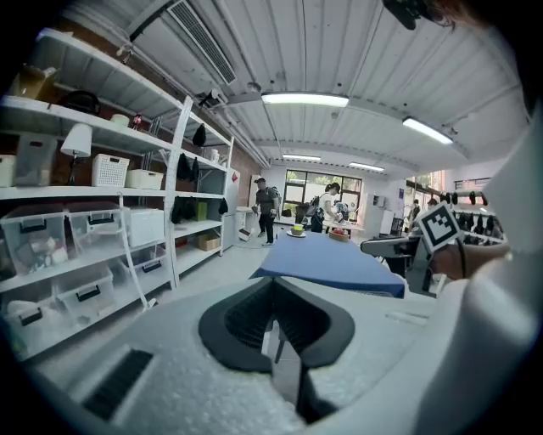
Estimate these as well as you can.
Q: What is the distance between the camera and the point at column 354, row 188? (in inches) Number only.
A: 200.0
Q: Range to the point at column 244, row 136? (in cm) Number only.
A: 277.0
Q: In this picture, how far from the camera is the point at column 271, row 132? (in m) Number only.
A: 3.192
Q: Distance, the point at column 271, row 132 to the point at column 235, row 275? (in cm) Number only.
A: 353.1
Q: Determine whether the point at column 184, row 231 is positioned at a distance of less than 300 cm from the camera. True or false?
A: true
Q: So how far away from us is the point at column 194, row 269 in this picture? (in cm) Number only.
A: 157.4
